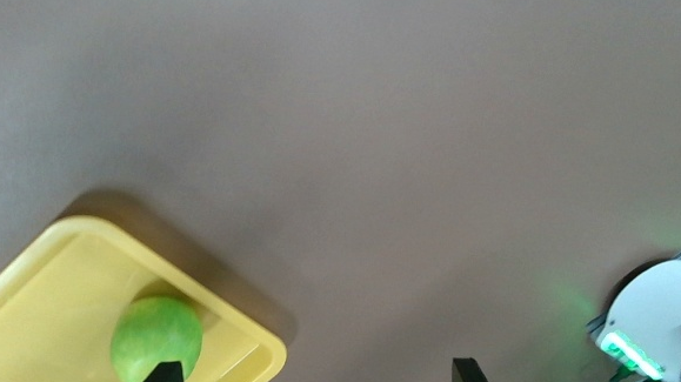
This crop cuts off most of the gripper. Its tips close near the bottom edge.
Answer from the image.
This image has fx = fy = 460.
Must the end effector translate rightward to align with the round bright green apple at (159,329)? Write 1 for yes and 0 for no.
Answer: 0
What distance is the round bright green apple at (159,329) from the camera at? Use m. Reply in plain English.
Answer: Estimated at 0.398 meters.
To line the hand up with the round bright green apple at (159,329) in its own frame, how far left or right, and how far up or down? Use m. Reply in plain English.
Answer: Shift 0.153 meters left and 0.078 meters down.
